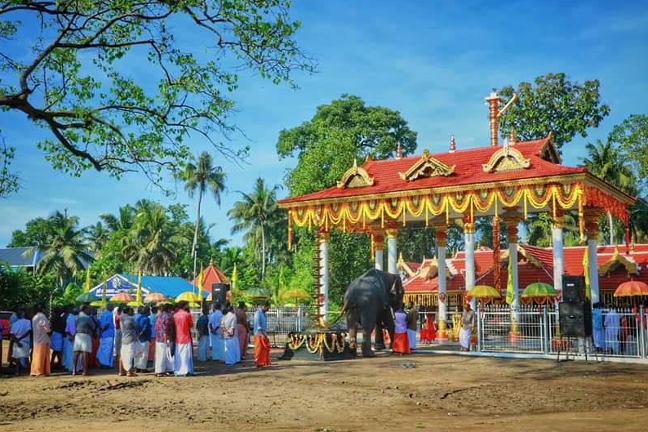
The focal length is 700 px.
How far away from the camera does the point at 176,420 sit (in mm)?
9495

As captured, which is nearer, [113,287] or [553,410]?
[553,410]

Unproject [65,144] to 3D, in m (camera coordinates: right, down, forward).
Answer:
(-4.09, -1.12, 11.23)

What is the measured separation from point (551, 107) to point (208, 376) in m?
22.8

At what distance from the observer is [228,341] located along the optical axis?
51.8 feet

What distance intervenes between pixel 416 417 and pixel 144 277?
3159 centimetres

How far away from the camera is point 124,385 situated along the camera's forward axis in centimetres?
1245

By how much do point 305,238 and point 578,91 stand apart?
13.9 meters

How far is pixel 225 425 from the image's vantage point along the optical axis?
9.22 meters

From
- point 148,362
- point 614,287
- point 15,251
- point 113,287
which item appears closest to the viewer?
point 148,362

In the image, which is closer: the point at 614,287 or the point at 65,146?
the point at 65,146

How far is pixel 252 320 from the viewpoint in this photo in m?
22.8

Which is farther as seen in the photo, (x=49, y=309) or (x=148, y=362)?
(x=49, y=309)

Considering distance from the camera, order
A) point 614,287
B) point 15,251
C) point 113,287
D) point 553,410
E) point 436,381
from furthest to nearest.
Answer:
point 15,251 → point 113,287 → point 614,287 → point 436,381 → point 553,410

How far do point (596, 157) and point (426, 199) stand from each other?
20.1m

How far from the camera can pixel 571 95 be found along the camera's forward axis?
31.2 meters

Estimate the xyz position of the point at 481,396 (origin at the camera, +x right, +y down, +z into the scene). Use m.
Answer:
(2.47, 2.83, 10.93)

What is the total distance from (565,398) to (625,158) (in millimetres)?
17919

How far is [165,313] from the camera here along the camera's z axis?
44.8ft

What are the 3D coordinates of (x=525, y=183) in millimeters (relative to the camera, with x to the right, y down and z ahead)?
(4980, -805, 17226)

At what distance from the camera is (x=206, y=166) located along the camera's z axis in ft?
150

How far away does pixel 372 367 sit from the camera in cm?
1421

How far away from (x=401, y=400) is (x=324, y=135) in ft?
78.0
